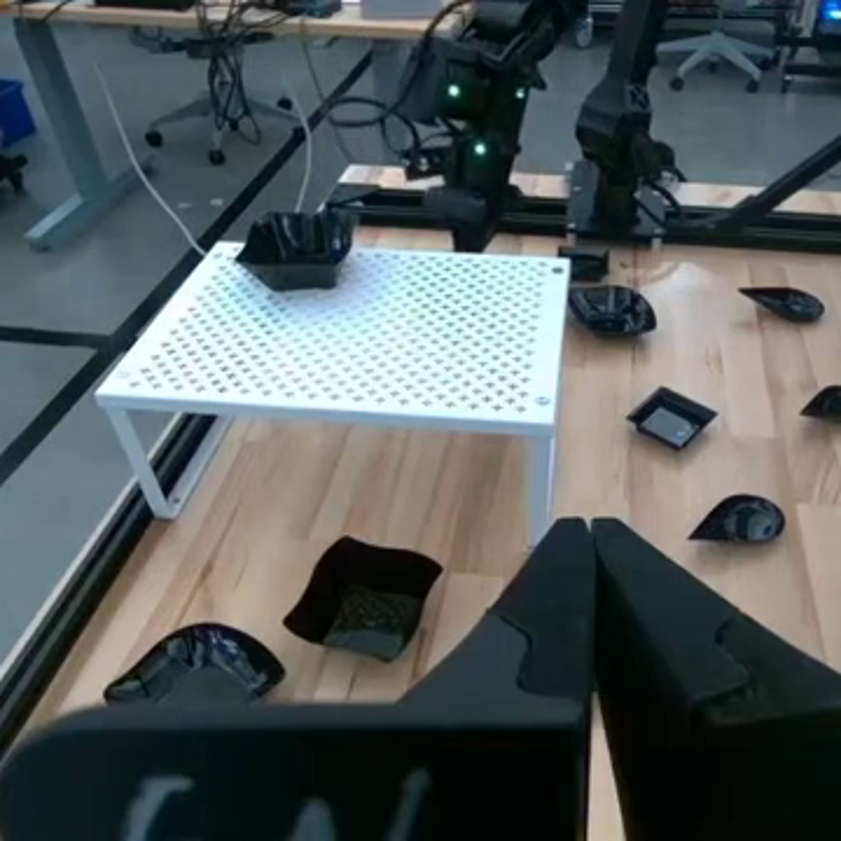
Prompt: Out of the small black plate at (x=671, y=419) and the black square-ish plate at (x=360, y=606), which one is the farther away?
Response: The small black plate

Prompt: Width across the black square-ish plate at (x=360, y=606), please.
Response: 8.5 cm

